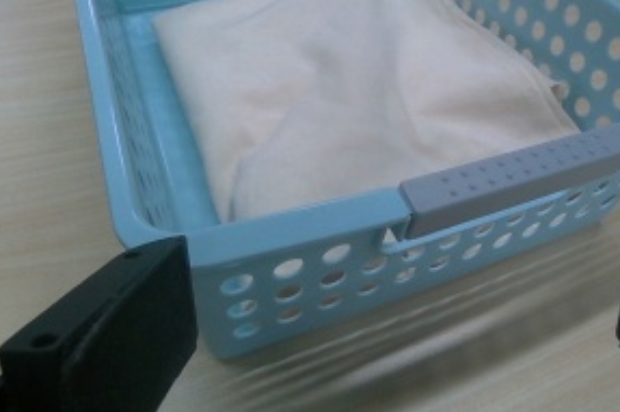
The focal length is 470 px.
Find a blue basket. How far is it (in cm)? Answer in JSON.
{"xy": [297, 268], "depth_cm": 14.3}
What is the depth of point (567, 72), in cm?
23.1
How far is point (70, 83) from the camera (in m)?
0.265
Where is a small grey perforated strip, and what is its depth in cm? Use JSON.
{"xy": [459, 195], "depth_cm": 12.1}
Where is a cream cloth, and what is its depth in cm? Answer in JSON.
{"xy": [353, 89], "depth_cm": 21.5}
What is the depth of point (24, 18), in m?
0.300
